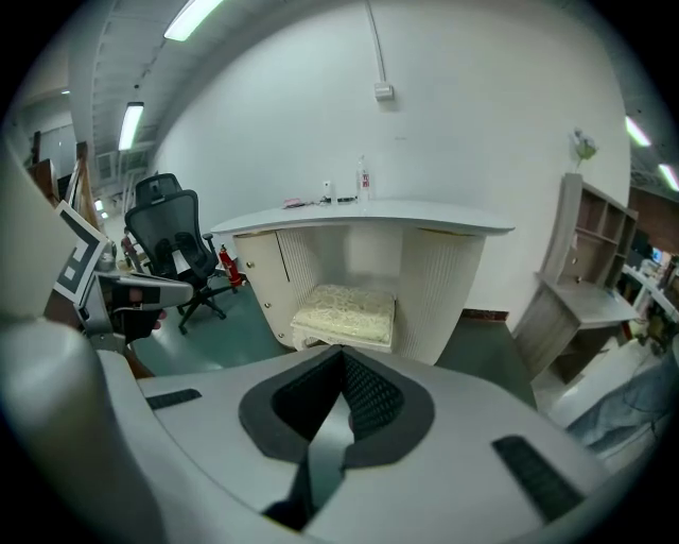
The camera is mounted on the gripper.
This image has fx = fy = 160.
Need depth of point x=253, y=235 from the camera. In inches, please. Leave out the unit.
20.7
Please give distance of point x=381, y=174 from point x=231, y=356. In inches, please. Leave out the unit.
53.5
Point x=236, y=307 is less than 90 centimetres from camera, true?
No
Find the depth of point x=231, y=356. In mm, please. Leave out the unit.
819
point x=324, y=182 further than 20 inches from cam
Yes
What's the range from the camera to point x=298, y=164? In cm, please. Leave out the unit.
83.4
